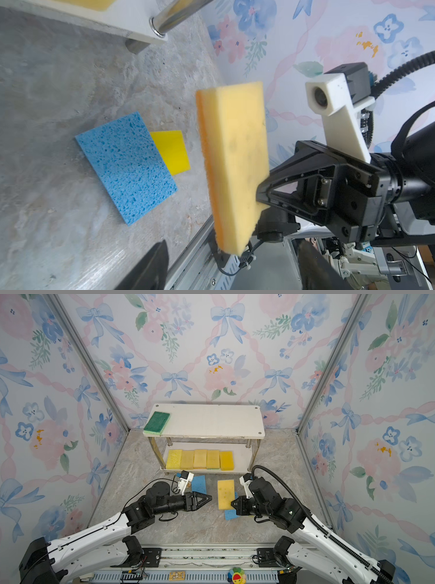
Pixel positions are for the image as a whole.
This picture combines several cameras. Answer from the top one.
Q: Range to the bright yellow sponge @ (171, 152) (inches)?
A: It's about 12.9 inches away.
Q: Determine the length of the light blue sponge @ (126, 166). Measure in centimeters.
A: Probably 12.0 centimeters.
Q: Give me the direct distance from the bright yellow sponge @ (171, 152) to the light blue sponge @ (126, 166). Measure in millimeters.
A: They're about 83 millimeters apart.
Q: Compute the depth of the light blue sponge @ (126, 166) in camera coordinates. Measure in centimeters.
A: Maybe 25.4 centimeters.
